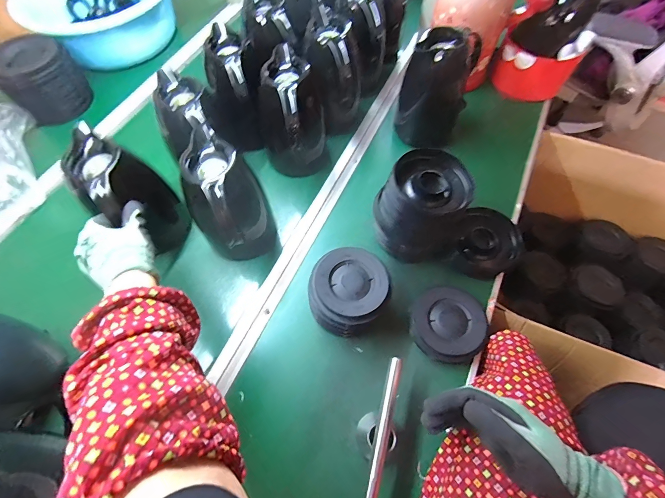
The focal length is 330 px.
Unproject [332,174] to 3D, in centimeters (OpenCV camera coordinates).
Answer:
(0.1, -16.0, 70.6)

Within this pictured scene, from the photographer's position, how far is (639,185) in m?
0.792

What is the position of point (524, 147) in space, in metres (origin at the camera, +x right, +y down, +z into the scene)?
(0.498, -0.264, 0.853)

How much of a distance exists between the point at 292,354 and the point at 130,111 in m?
0.659

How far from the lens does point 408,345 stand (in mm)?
520

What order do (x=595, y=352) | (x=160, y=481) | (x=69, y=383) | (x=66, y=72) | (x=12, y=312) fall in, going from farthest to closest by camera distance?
(x=66, y=72), (x=12, y=312), (x=595, y=352), (x=69, y=383), (x=160, y=481)

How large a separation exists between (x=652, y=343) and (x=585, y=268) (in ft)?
0.689

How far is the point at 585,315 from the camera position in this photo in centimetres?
83.1

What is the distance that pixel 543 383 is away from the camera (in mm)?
426

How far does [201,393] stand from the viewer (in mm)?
290

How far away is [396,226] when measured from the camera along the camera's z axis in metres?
0.514

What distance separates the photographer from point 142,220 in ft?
1.479

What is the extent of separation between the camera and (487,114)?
0.847 metres

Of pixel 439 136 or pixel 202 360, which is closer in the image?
pixel 202 360

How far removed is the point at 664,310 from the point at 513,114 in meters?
0.629

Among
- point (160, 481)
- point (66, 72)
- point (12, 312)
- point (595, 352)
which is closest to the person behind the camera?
point (160, 481)

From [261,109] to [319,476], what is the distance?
0.615 meters

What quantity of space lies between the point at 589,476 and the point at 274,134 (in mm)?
666

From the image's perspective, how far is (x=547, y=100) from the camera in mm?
766

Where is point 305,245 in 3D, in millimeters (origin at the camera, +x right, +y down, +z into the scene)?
(-49, -7, 610)

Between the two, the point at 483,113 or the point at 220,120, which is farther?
the point at 483,113

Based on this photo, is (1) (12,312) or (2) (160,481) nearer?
(2) (160,481)

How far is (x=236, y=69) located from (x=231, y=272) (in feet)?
1.176
